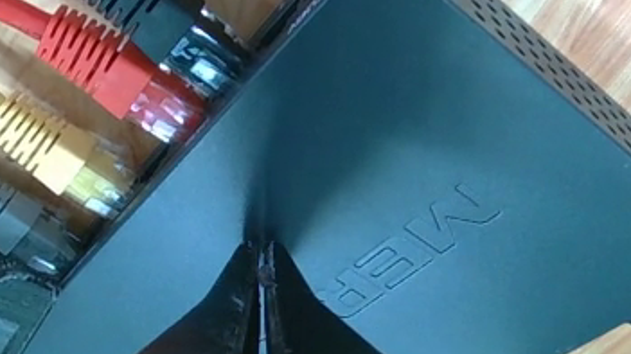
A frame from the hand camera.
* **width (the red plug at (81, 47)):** 0.013 meters
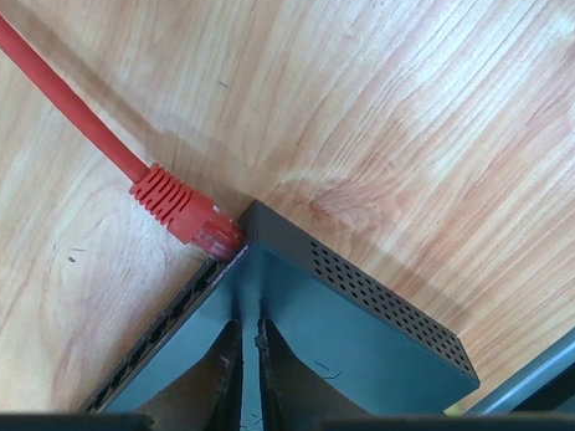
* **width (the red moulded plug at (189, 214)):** 0.015 meters
